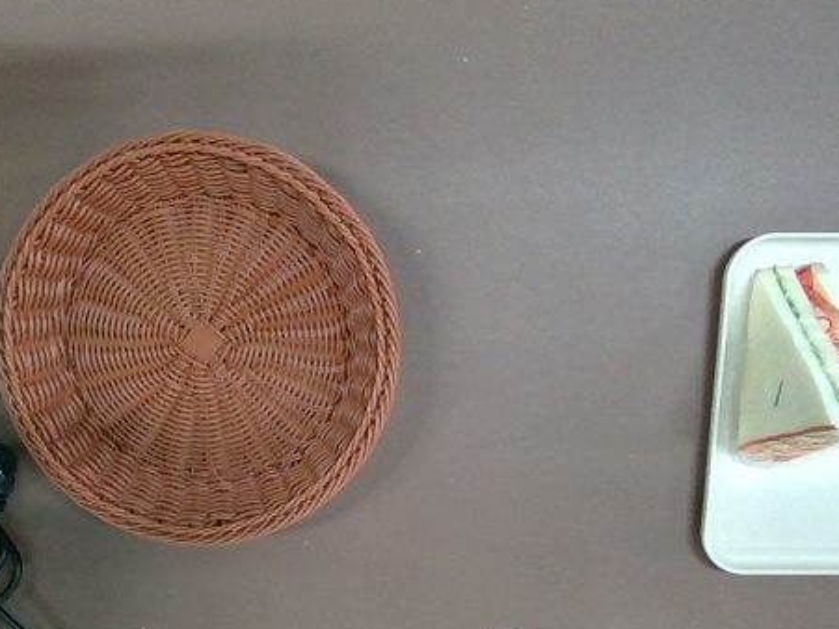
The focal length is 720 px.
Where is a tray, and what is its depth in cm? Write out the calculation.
Location: (813, 516)
Opposite edges: (813, 233), (813, 574)
Size in the image = 574 - 233 = 341 px
True size ≈ 26.5 cm
Depth = focal length × true size / size in the image = 720 × 26.5 / 341 = 56.0 cm
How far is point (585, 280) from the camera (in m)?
0.55
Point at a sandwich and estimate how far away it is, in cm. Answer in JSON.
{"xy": [806, 363], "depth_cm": 48.0}
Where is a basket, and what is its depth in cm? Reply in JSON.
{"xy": [196, 337], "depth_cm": 55.1}
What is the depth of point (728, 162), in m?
0.53
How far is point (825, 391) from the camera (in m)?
0.47
